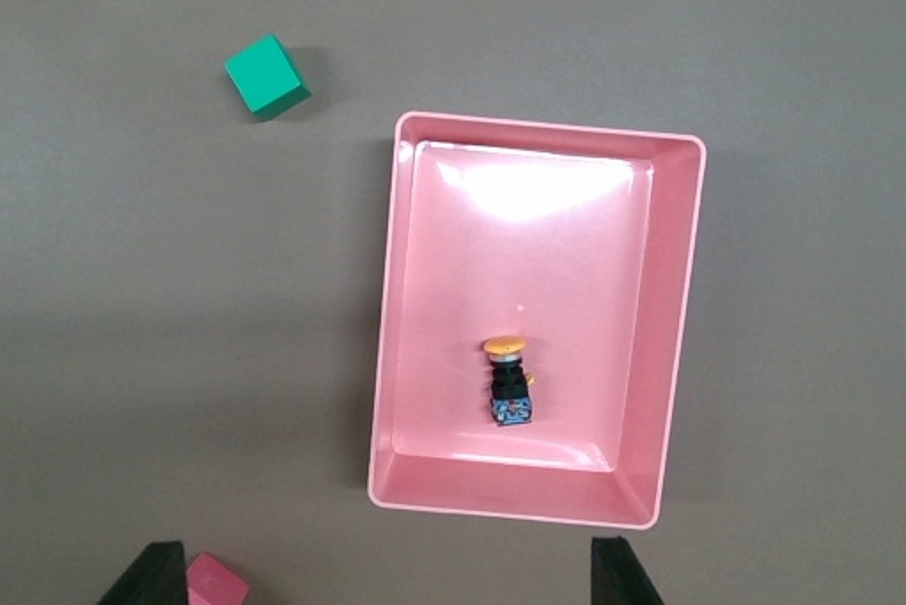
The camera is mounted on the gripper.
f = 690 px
Operator: Of the tray and the red cube near (210, 602), which has the smaller depth?
[1] the red cube
[2] the tray
Robot: [2] the tray
Operator: The green cube near (266, 75): how wide?
[1] 3.3 centimeters
[2] 2.0 centimeters
[3] 5.3 centimeters
Robot: [3] 5.3 centimeters
